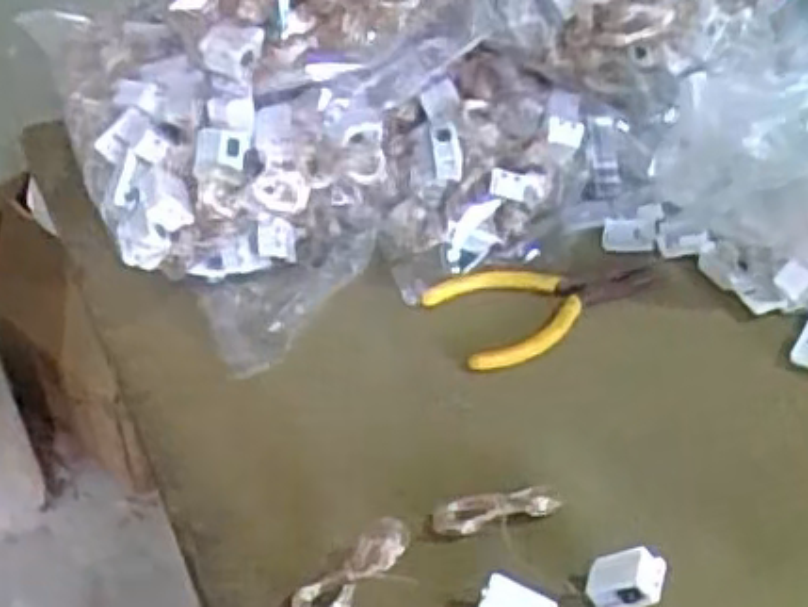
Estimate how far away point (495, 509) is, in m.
0.44
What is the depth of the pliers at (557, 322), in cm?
55.4
